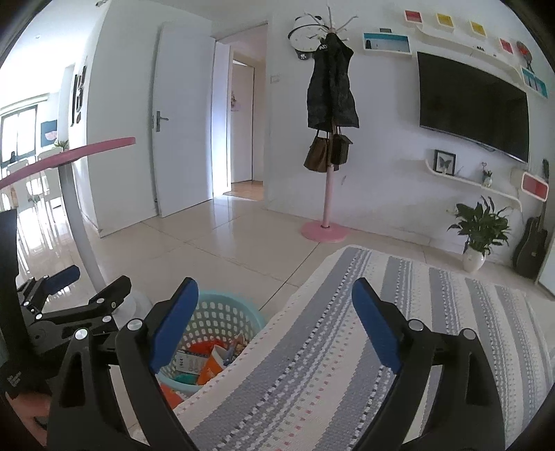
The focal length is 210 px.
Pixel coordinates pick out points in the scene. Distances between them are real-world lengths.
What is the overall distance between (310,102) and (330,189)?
0.625 metres

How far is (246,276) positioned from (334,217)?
1.013 metres

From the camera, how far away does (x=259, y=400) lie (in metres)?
0.195

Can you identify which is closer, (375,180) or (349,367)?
(349,367)

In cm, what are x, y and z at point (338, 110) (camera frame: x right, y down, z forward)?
(36.9, -69.4, 111.9)

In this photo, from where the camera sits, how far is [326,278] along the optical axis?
17.58 inches

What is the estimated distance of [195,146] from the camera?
203.9cm

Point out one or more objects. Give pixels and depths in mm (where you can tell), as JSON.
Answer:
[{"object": "striped cloth", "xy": [347, 364], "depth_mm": 247}, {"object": "guitar", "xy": [531, 246]}]

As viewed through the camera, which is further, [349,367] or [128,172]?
[128,172]

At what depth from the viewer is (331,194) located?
1510 mm

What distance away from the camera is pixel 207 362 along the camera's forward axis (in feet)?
1.275

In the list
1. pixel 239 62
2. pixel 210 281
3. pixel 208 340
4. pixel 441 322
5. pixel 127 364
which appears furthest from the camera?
pixel 239 62

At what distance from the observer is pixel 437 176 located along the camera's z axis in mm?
1240

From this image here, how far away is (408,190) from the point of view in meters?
1.406

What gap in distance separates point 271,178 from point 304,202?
387 millimetres

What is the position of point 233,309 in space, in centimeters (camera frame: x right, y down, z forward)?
(-10.4, 20.1, 47.5)

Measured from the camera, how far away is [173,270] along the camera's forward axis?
43.38 inches

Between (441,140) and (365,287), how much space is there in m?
1.687
